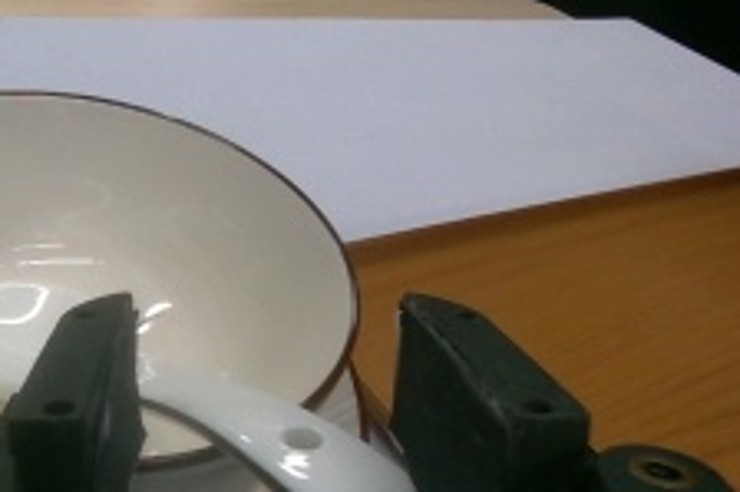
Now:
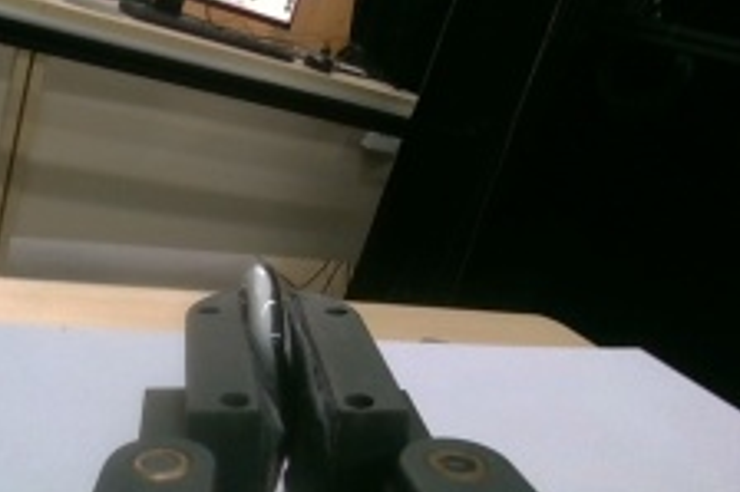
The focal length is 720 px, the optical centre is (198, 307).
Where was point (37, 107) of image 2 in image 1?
out of view
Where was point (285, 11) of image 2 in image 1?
out of view
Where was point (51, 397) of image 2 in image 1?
out of view
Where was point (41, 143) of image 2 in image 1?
out of view
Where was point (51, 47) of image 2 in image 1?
out of view
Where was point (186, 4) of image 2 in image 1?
out of view
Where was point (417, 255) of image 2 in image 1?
out of view
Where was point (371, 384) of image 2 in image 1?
on the gripper
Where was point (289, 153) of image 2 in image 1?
out of view
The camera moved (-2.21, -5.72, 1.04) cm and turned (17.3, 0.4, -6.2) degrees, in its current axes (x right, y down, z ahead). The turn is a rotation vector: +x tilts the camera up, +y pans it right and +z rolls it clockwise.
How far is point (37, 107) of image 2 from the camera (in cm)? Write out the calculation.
In image 1: out of view, so can't triangulate
Depth by eye ≈ 142.7 cm
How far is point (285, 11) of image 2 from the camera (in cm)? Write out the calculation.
In image 1: out of view, so can't triangulate
Depth by eye ≈ 182.8 cm
